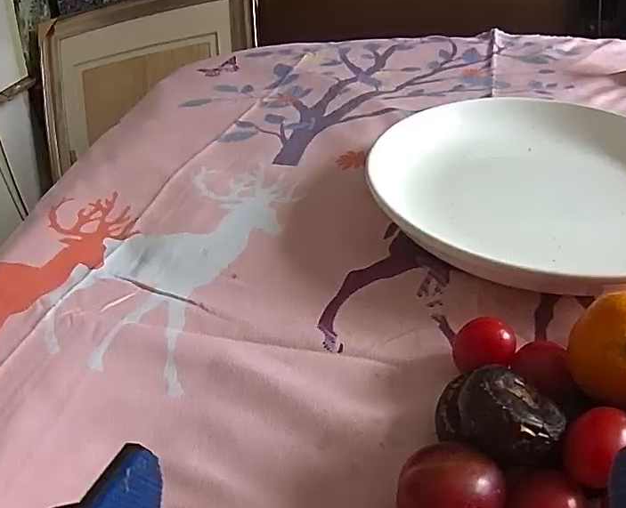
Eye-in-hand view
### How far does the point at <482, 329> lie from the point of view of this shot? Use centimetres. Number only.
23.8

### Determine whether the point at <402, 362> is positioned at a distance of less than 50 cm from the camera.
Yes

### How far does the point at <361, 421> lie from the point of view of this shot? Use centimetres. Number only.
23.7

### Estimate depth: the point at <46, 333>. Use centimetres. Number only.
30.8

